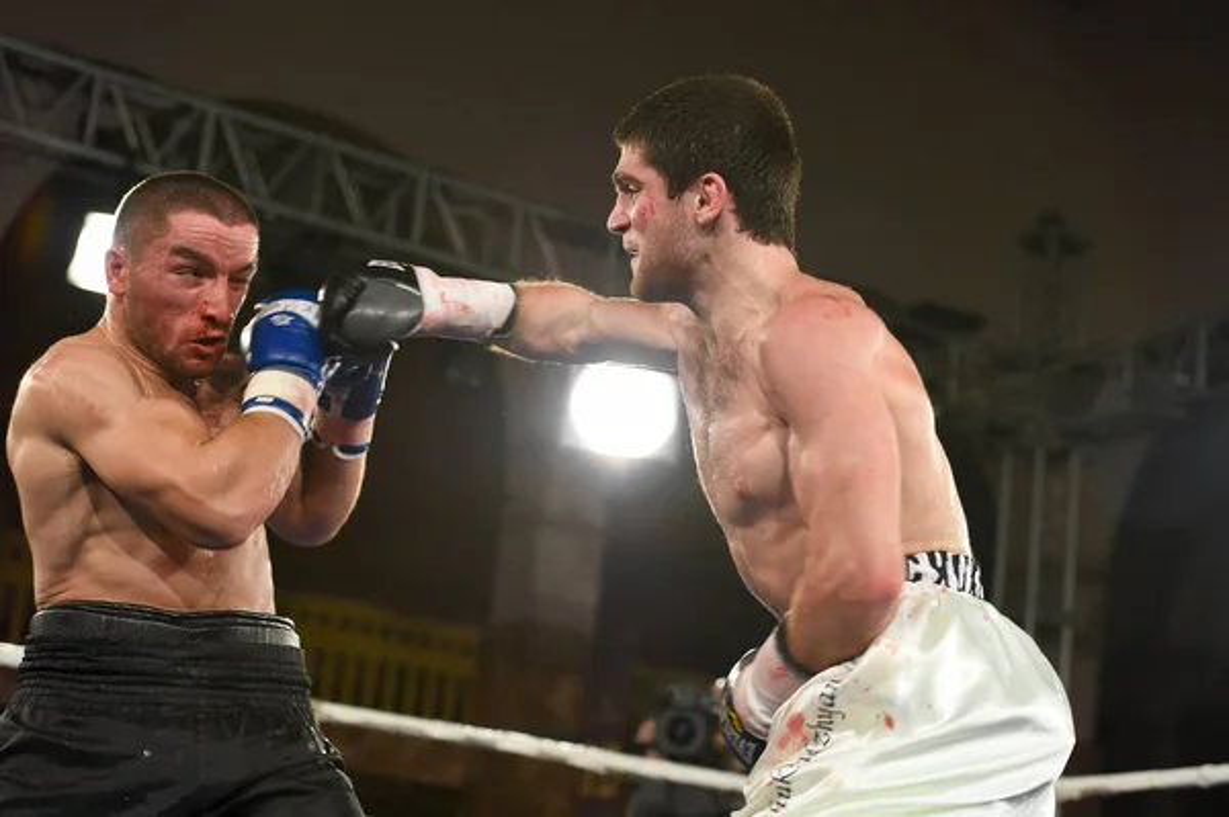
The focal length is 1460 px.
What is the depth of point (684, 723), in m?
3.73
